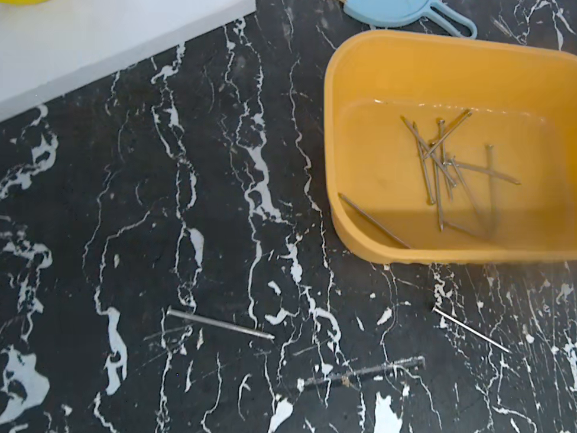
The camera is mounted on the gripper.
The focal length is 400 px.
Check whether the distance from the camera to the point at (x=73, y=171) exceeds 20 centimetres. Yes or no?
Yes
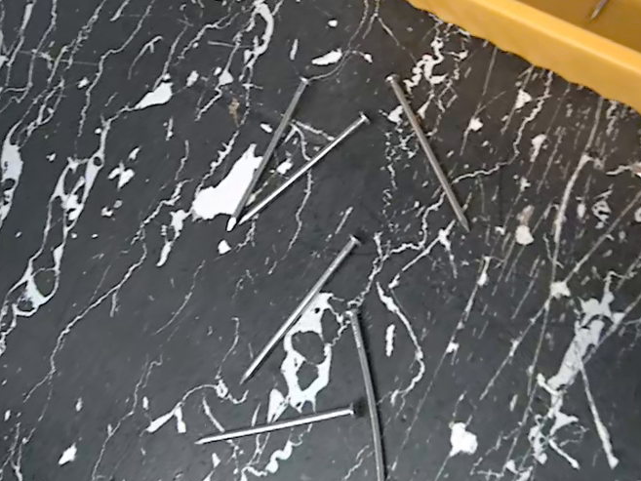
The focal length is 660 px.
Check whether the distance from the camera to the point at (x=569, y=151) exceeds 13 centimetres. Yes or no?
Yes
